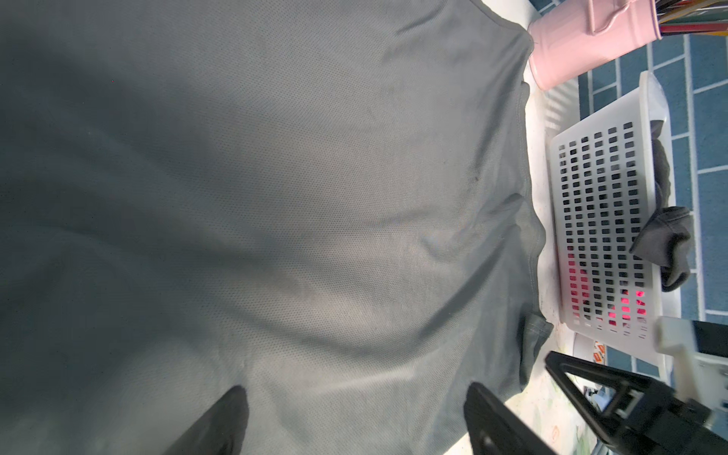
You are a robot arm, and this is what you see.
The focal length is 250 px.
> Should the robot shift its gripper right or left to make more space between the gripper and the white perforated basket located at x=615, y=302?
left
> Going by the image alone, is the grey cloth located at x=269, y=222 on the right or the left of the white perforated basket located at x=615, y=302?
left
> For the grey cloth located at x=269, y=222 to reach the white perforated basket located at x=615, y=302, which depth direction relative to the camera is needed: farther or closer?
farther
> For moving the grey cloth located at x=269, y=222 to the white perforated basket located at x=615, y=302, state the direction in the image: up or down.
down
